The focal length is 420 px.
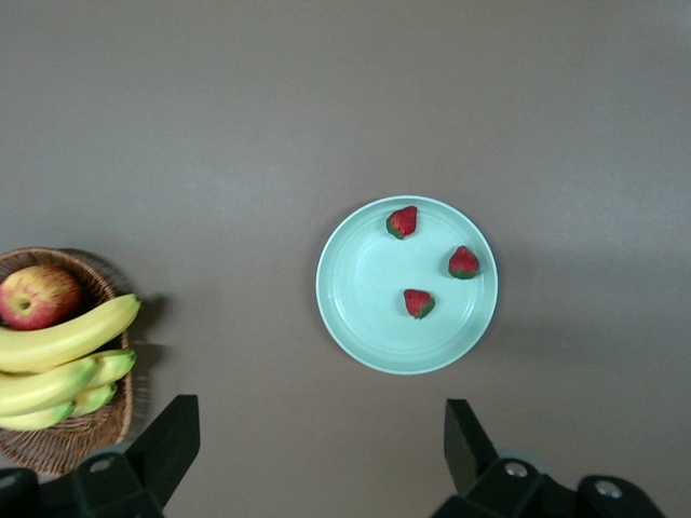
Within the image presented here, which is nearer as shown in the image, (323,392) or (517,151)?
(517,151)

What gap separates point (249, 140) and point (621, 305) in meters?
0.465

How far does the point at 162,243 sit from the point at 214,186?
94 mm

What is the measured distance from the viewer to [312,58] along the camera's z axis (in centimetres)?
47.0

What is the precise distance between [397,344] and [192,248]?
0.268m

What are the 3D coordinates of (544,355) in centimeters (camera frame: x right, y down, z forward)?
(22.7, 10.7, 48.2)

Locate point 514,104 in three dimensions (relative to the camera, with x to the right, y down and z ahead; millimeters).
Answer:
(183, -176, 460)

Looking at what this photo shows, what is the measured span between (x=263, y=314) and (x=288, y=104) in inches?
9.71

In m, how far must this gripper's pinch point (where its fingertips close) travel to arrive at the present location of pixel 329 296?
0.316

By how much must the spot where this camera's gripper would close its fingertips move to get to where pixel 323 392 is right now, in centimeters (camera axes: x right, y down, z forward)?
(-2.1, 9.3, 34.0)

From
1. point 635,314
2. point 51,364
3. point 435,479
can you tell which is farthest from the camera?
point 435,479

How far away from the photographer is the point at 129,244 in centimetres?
50.4

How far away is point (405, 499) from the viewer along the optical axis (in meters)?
0.510

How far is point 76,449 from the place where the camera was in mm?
518

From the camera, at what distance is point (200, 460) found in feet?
1.718

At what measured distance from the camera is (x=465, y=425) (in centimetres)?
12.8

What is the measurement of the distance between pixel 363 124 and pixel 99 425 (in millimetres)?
490

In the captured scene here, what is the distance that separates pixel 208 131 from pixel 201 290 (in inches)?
7.42

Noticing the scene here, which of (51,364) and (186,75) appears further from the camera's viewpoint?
(186,75)

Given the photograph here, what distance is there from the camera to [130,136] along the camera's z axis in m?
0.491

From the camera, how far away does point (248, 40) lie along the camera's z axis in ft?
1.550

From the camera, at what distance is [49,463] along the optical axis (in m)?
0.511

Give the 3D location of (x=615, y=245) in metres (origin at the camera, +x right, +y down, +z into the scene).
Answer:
(0.300, -0.020, 0.466)

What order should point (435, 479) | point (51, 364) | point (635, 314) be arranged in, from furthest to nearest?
point (435, 479) > point (635, 314) > point (51, 364)

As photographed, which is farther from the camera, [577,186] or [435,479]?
[435,479]

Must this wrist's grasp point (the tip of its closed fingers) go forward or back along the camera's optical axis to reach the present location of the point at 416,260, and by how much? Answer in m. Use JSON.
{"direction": "forward", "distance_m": 0.314}

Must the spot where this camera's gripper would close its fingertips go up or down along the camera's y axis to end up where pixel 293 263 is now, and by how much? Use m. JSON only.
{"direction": "up", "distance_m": 0.062}
